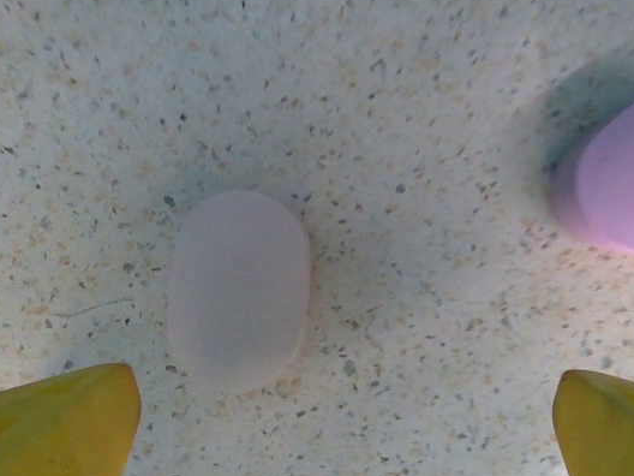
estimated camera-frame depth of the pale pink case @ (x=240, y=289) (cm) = 14
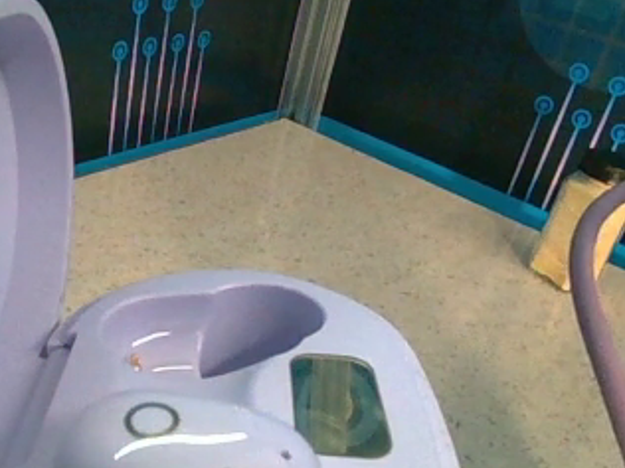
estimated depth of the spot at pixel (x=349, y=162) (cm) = 77
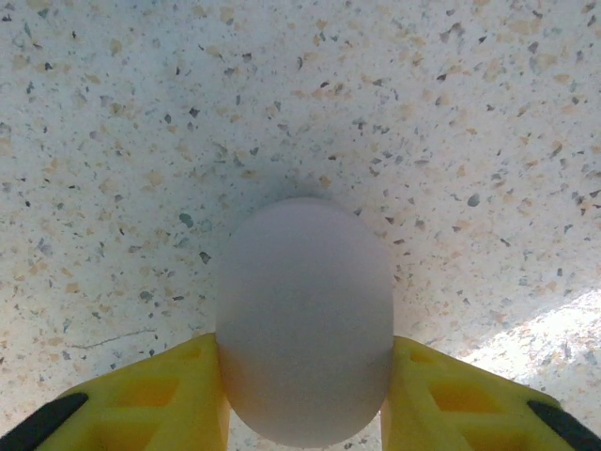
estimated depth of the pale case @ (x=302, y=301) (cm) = 8
